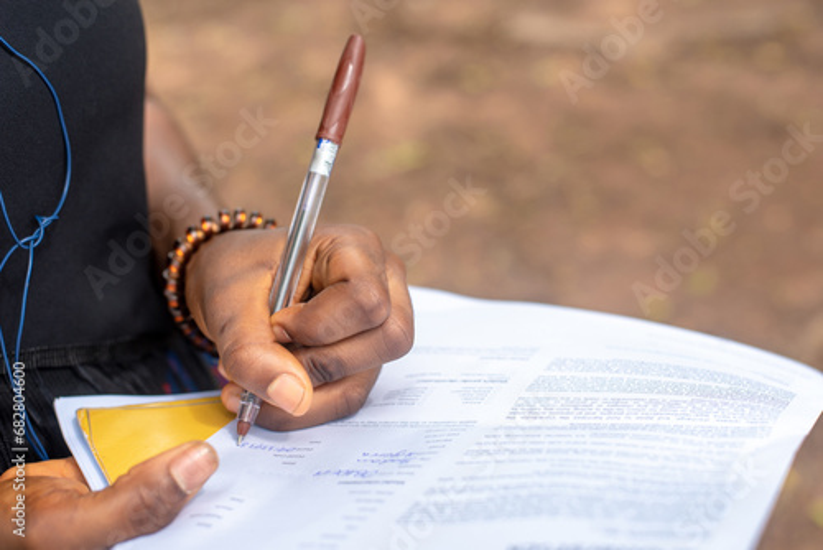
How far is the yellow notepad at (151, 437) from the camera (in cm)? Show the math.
Edges: (92, 454), (218, 397)
Actual size ≈ 5.1 cm
Apparent size = √((218 - 92)² + (454 - 397)²) = 138 px
Focal length ≈ 2540 px
Depth = focal length × actual size / apparent size = 2540 × 5.1 / 138 = 93.9 cm
